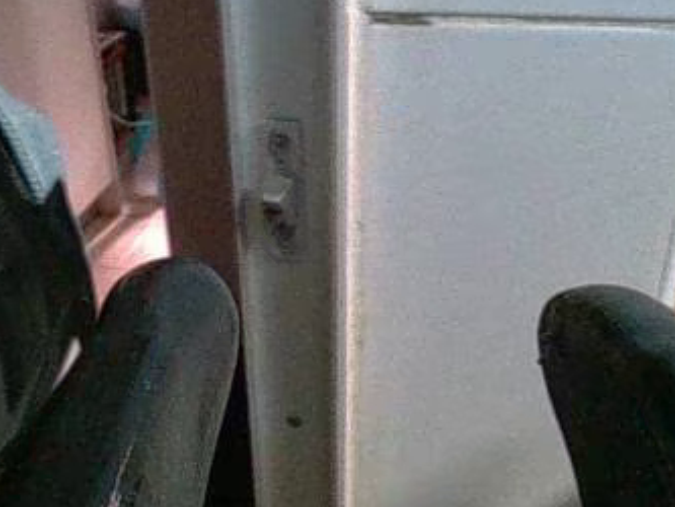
### Give the depth of pixel (637, 424) relative to the camera. (Unit: centimetres) Just the number.
7.6

### Along the viewing direction, how far away is pixel (410, 39) in centimetres? Just the number.
30.0

### Give me the depth of pixel (153, 341). (Unit: centimetres) Just the number.
8.0

### Work out which of pixel (473, 426) and pixel (625, 138) is closer to the camera.
pixel (625, 138)

### Pixel (311, 254) is how far from the camera in centimetres? Just the number.
34.5

### What distance is pixel (637, 211) from the camera at in centimetres? Just the number.
33.2

### Can you estimate how far pixel (410, 39) is from pixel (637, 424) in centimetres? Just the number.
24.3

